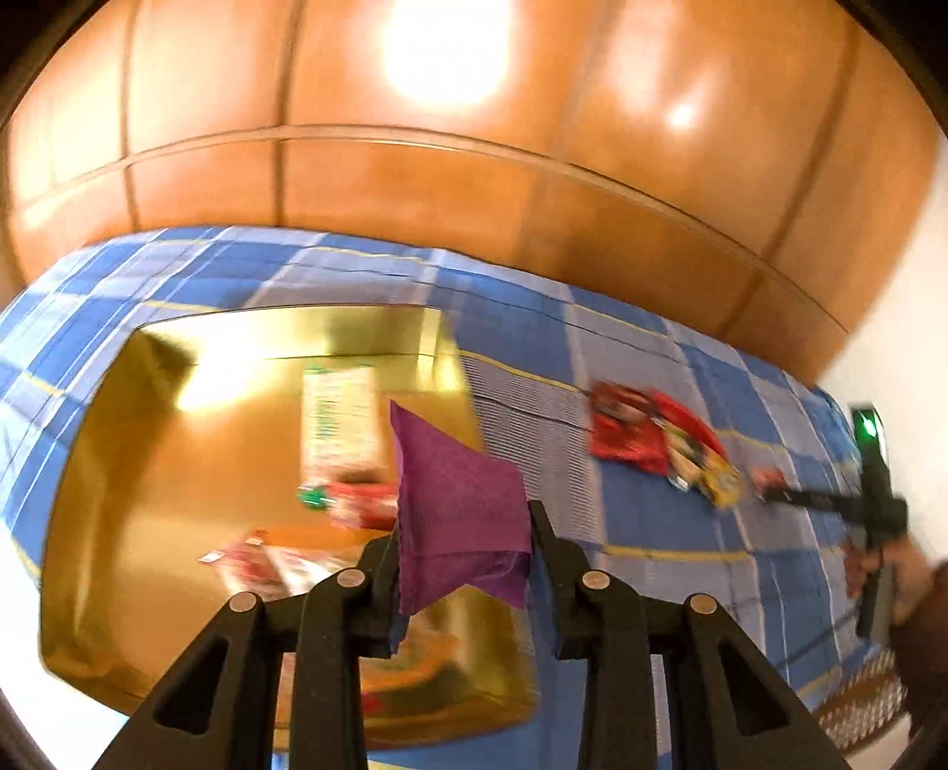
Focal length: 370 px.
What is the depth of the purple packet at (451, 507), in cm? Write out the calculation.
Actual size ~ 3.6 cm
Edge pixels: (397, 509), (527, 505)
Apparent size = sqrt((527 - 397)**2 + (509 - 505)**2) = 130 px
Depth = focal length * actual size / apparent size = 370 * 3.6 / 130 = 10.2 cm
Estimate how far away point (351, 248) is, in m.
0.412
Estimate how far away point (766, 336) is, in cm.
51.0
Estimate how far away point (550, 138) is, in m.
0.351
